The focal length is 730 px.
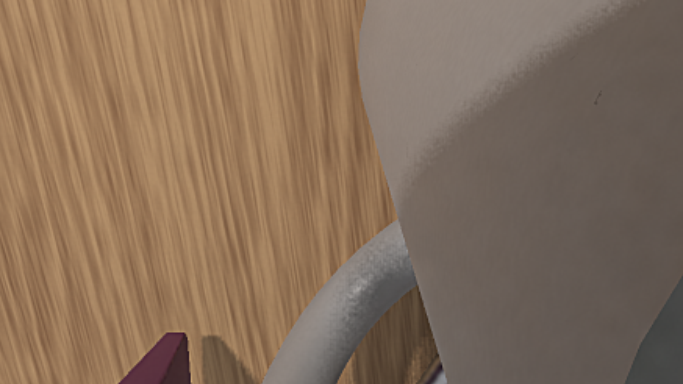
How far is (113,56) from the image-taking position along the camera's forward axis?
0.125 m

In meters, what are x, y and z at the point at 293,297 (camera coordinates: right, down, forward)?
(-0.009, 0.021, 0.142)

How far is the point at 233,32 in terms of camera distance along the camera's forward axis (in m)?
0.125

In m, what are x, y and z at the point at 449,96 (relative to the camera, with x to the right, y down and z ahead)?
(0.007, -0.007, 0.051)

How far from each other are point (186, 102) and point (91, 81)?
1.7 cm

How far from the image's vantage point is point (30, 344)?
144 mm

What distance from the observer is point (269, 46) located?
0.413ft

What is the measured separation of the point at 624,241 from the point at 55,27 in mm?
119

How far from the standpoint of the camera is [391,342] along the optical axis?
0.147 meters

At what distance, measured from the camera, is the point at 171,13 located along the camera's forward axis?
0.405ft

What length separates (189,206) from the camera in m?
0.135

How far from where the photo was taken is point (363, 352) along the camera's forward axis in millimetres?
147
